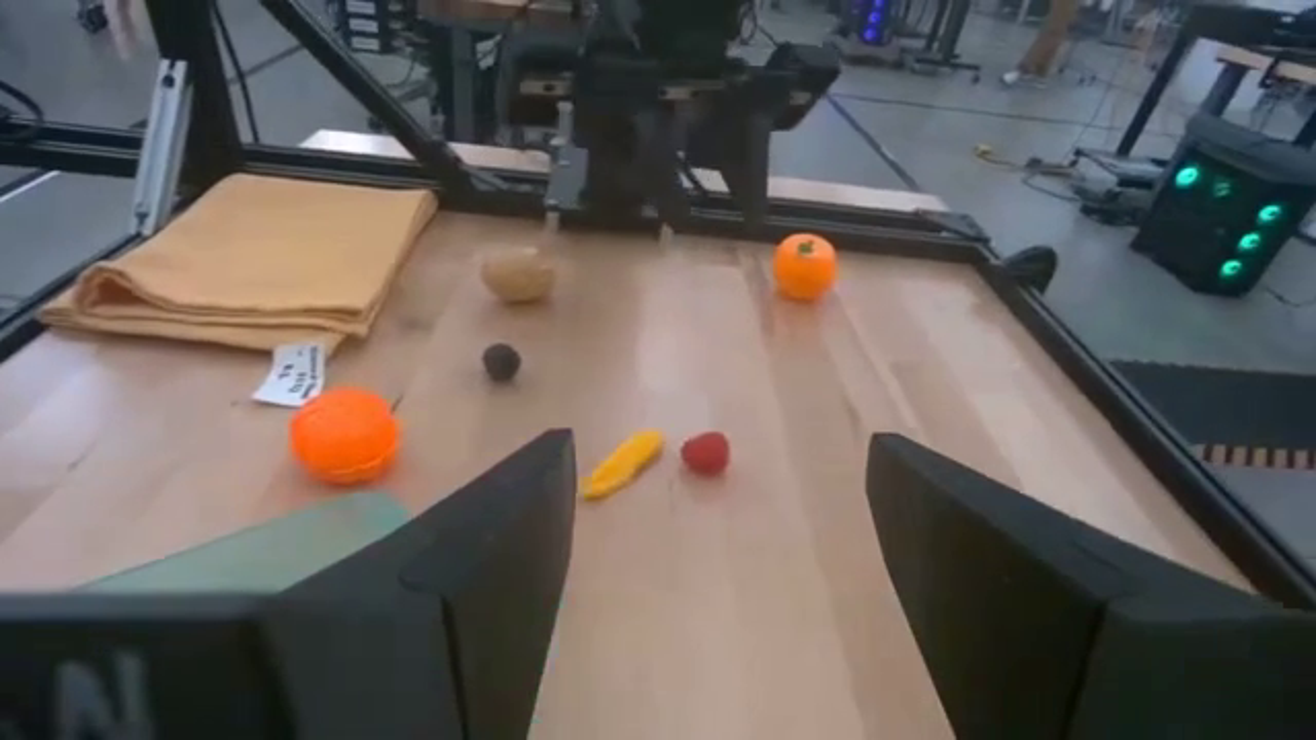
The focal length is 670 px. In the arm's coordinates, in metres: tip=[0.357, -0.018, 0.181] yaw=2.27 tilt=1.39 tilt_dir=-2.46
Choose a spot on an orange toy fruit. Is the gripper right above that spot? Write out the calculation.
Orange toy fruit: pixel (344, 434)
Going straight down, the gripper lands: below the image
Offset right in the image: about -0.150 m
Offset up in the image: about 0.179 m
Image right, in the arm's axes = (cos(yaw), sin(yaw)) = (cos(2.27), sin(2.27)) = (-0.644, 0.765)
Image up, in the arm's axes = (-sin(yaw), cos(yaw)) = (-0.765, -0.644)
Move = offset right * image right + offset up * image up = -0.150 * (-0.644, 0.765) + 0.179 * (-0.765, -0.644) = (-0.040, -0.230) m
New position = tip + move = (0.357, -0.018) + (-0.040, -0.230) = (0.317, -0.248) m
Distance to move = sqrt((-0.040)^2 + (-0.230)^2) = 0.233 m
Lined up (within 0.02 m)? 0.233 >= 0.02, so no
